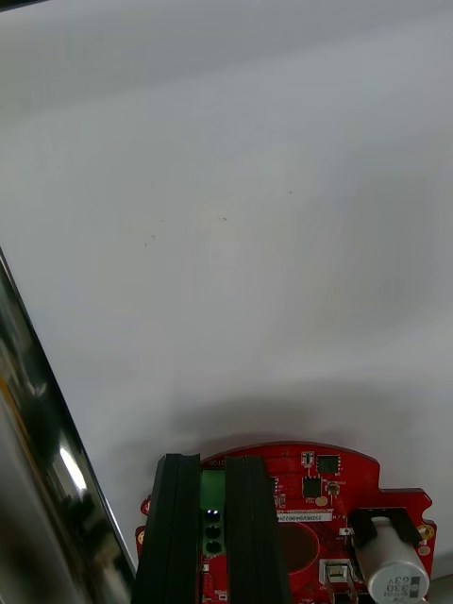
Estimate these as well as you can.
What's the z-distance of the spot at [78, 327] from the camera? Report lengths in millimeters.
105 mm

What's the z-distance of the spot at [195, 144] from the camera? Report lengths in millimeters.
96 mm

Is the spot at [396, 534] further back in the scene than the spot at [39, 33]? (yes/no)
yes

